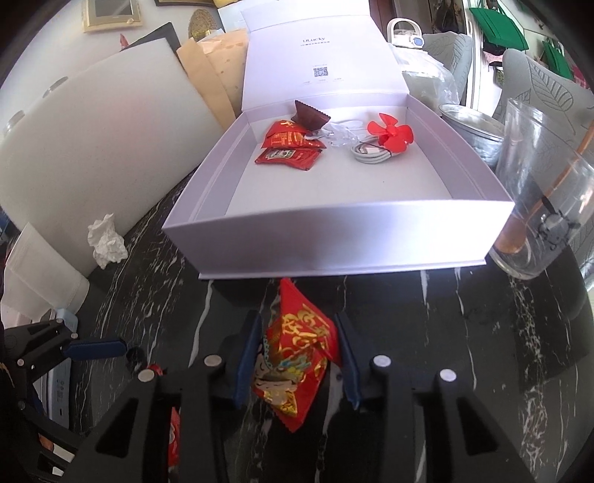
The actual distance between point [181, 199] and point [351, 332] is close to 0.143 meters.
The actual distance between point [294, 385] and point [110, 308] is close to 0.220 meters.
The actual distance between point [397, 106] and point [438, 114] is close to 0.100 meters.
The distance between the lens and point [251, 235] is 0.129 meters.
